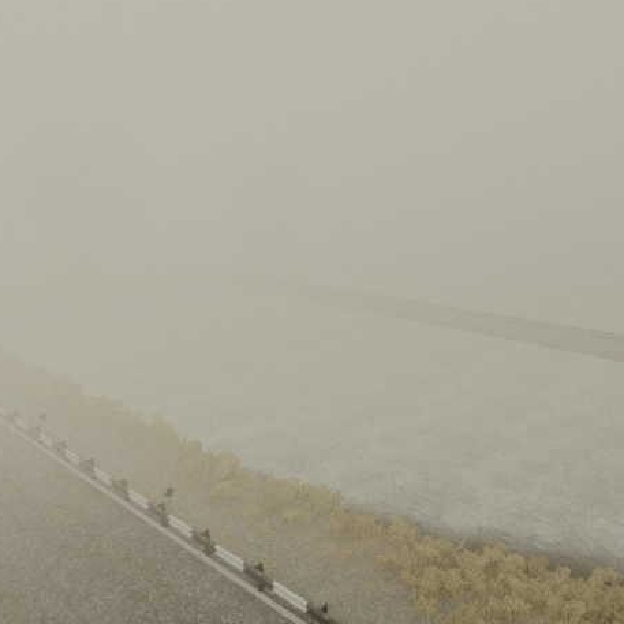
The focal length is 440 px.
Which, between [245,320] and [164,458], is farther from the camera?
[245,320]

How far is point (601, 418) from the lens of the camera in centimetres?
2074

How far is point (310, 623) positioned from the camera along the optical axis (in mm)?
9490

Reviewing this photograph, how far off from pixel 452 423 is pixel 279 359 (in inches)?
528

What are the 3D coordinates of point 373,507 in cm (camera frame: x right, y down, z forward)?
(211, 668, 1410)

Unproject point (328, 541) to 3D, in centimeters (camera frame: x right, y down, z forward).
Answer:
(49, 679, 1221)

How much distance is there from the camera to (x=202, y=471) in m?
15.9

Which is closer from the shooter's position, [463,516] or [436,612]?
[436,612]

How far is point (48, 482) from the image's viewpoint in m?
15.1

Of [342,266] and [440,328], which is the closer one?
[440,328]

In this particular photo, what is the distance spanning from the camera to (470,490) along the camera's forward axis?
15068mm

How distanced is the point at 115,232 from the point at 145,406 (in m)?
35.0

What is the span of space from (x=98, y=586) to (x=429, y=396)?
17.9 meters

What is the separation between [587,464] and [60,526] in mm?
19187

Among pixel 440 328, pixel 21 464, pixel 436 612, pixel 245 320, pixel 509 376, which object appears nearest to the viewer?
pixel 436 612

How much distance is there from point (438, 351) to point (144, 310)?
90.9ft

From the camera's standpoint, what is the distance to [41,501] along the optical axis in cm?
1407

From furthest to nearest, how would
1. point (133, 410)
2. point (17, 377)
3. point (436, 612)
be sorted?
point (17, 377) → point (133, 410) → point (436, 612)

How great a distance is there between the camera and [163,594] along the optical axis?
33.9ft
